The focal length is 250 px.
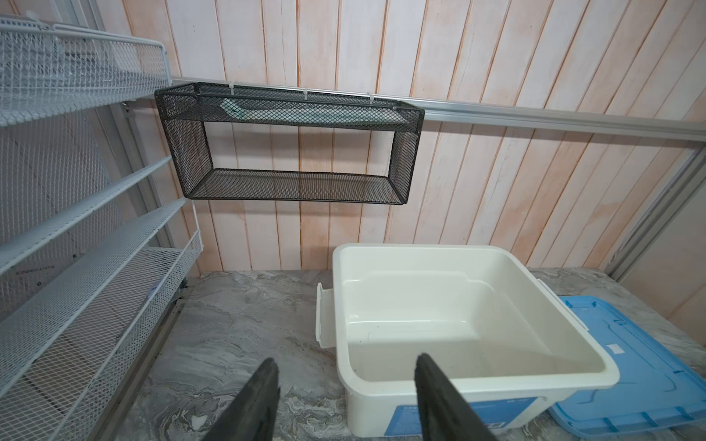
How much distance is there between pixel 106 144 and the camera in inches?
15.01

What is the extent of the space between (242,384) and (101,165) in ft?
1.27

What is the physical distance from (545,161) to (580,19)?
0.24 meters

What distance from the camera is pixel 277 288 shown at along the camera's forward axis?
569 mm

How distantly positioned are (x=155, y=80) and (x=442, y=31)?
44.3 centimetres

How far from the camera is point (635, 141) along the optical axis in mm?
553

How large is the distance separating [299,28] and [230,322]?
50.7 cm

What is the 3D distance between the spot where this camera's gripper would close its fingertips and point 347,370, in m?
0.18

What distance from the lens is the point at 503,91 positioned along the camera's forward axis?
0.48 metres

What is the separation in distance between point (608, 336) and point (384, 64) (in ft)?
2.30

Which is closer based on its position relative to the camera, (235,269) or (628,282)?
(235,269)

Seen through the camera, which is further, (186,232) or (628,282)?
(628,282)

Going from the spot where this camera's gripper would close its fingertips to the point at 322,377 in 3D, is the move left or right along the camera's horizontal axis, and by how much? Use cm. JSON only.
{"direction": "left", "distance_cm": 3.8}

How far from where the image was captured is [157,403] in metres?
0.37

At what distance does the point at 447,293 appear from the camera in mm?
491

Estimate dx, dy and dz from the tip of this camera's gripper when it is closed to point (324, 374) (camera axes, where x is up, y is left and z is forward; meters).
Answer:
(-0.183, 0.036, 0.328)

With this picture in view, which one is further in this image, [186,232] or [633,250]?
[633,250]

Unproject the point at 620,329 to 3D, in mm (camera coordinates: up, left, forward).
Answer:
(-211, -610, 546)

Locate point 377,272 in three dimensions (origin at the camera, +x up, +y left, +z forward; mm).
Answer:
(-78, -59, 457)

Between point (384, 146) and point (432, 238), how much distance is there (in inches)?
10.20

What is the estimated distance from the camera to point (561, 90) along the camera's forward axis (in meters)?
0.49

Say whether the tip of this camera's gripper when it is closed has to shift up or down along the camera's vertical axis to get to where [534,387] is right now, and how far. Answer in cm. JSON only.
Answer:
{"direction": "down", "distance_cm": 10.6}

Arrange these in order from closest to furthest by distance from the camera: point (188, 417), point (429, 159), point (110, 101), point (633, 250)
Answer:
1. point (110, 101)
2. point (188, 417)
3. point (429, 159)
4. point (633, 250)

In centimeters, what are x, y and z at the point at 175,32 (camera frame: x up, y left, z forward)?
(27.8, 25.9, 37.7)

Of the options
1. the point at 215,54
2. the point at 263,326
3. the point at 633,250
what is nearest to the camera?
the point at 215,54

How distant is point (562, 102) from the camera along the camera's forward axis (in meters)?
0.50

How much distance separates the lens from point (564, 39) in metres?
0.45
